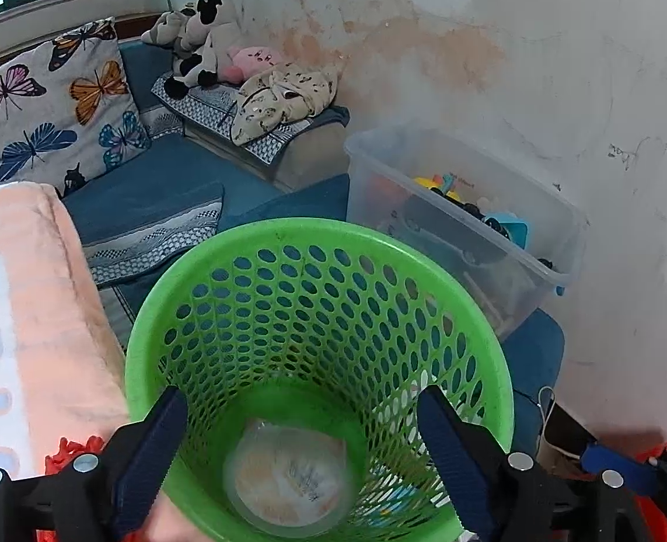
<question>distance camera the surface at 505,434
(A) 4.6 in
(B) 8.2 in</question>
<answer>(B) 8.2 in</answer>
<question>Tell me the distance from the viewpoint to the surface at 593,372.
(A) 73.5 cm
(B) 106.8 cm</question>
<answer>(A) 73.5 cm</answer>
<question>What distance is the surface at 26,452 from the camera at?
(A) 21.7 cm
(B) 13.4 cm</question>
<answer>(B) 13.4 cm</answer>
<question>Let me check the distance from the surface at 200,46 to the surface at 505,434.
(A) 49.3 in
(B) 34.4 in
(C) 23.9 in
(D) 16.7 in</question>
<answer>(A) 49.3 in</answer>
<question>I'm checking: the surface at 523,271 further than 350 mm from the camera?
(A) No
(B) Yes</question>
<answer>(B) Yes</answer>
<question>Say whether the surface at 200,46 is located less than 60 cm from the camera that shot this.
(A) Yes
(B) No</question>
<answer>(B) No</answer>
